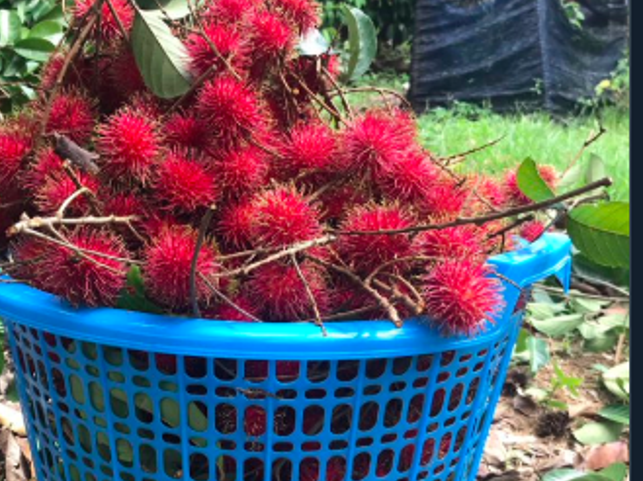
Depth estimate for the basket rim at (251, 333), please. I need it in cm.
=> about 80.1 centimeters
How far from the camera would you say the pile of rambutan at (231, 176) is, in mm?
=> about 888 millimeters
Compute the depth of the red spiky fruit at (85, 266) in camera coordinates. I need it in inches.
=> about 32.9 inches
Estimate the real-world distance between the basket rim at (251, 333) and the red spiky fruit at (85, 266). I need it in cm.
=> about 12.7 centimeters
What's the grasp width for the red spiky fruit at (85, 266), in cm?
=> about 5.5 centimeters
